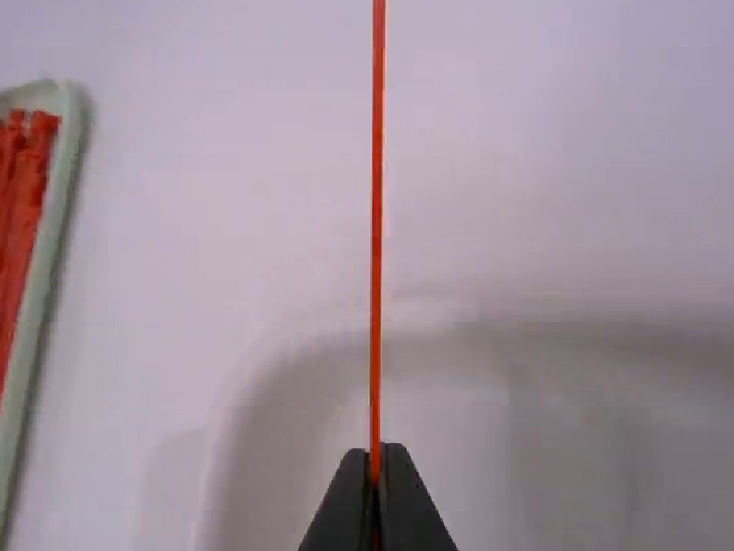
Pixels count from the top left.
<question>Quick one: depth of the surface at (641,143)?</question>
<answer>Roughly 15.7 centimeters</answer>
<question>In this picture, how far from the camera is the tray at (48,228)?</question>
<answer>Roughly 26.5 centimeters</answer>
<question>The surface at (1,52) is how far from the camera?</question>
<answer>Roughly 35.1 centimeters</answer>
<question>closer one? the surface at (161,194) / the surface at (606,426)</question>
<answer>The surface at (606,426)</answer>
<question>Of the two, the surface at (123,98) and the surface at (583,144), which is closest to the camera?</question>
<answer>The surface at (583,144)</answer>
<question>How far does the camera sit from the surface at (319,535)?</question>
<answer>Roughly 6.3 centimeters</answer>
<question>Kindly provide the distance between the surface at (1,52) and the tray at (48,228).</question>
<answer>Roughly 17.4 centimeters</answer>
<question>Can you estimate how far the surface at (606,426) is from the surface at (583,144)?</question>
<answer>Roughly 8.7 centimeters</answer>
